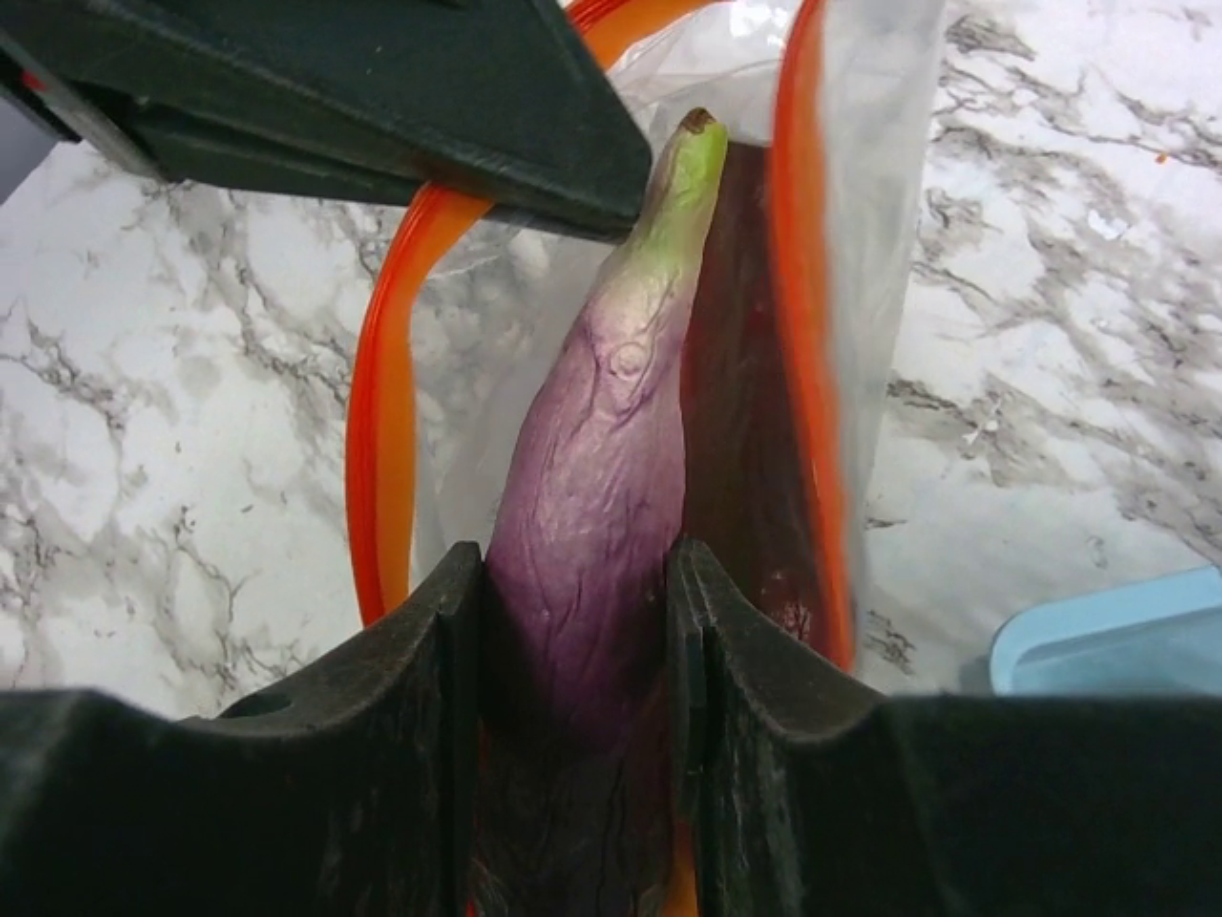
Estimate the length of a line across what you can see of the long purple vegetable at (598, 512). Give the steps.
True size ≈ 3.1 cm
Opposite edges: (501, 504), (680, 519)
Size in pixels = √((680 − 501)² + (519 − 504)²) = 180 px
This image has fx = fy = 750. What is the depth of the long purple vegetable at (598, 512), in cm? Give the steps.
Distance from the camera = focal length × true size / size in pixels = 750 × 3.1 / 180 = 12.9 cm
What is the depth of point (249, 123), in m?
0.103
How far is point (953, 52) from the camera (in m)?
0.344
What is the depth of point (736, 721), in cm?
6.8
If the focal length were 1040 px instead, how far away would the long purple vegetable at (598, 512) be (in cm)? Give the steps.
Distance from the camera = focal length × true size / size in pixels = 1040 × 3.1 / 180 = 17.9 cm
